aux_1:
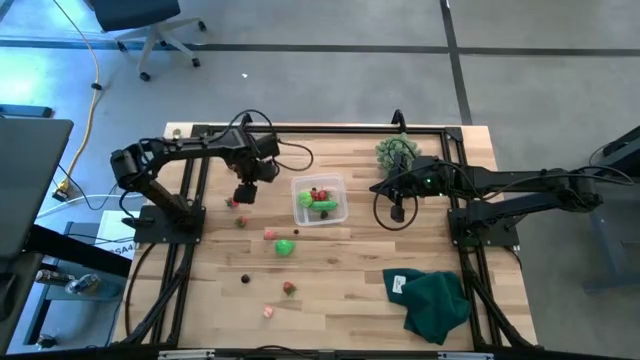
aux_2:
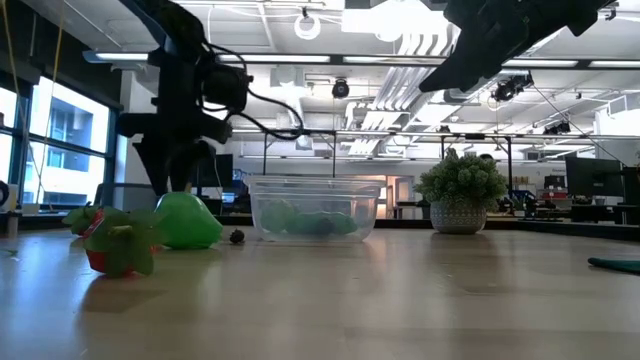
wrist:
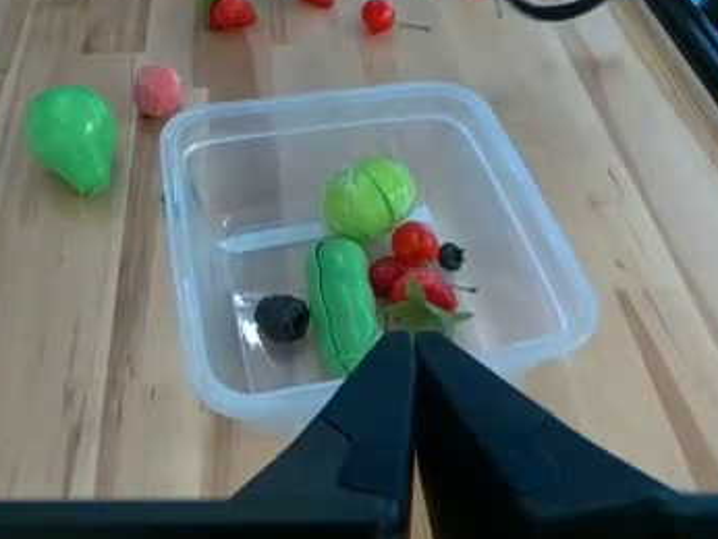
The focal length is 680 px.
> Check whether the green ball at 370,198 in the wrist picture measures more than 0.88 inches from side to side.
Yes.
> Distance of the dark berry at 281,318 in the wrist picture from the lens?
12.7 inches.
